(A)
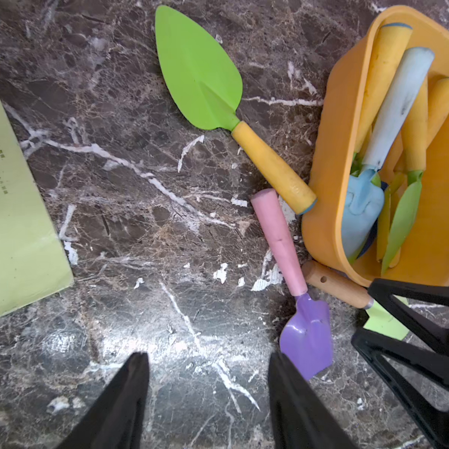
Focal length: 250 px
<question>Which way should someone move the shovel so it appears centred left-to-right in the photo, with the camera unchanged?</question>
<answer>Left</answer>
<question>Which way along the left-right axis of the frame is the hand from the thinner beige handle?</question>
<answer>Left</answer>
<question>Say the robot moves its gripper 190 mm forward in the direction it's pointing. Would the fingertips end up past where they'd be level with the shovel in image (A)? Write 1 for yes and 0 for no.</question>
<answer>1</answer>
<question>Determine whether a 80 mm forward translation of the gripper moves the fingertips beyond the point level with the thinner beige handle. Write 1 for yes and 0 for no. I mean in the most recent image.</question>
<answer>0</answer>
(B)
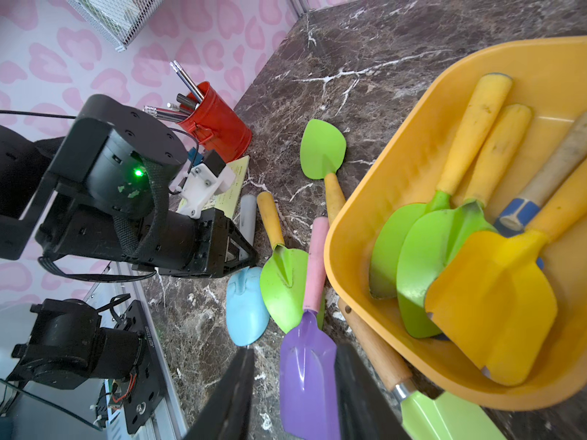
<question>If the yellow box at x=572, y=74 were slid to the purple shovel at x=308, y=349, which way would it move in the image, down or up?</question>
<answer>Down</answer>
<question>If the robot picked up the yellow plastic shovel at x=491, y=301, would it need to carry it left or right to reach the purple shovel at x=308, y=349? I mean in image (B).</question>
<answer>Left</answer>
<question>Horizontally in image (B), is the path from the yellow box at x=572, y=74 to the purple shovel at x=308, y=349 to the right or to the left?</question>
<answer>Left</answer>
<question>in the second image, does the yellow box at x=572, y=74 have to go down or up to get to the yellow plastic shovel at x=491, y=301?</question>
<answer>Down</answer>
